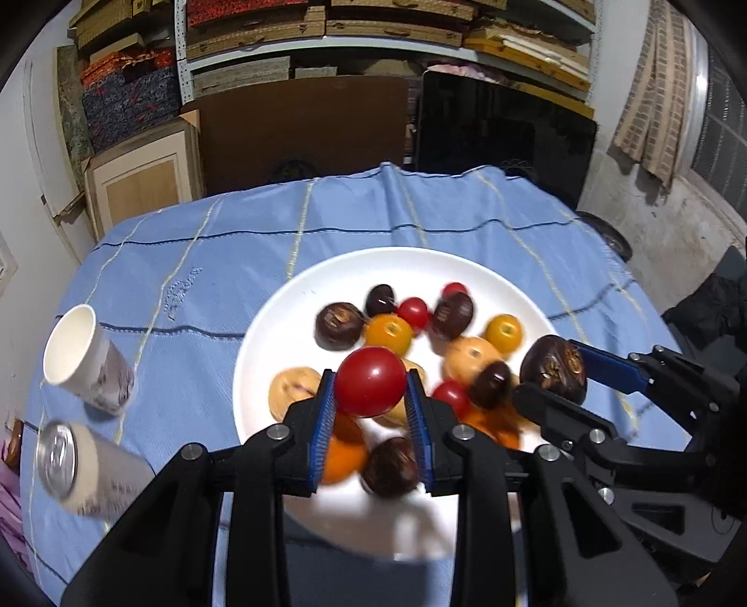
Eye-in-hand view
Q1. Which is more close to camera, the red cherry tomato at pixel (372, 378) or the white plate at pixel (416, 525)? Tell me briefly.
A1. The red cherry tomato is in front.

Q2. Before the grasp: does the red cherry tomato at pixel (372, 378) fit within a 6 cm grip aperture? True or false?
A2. True

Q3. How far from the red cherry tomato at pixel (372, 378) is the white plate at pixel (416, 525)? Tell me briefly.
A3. roughly 11.6 cm

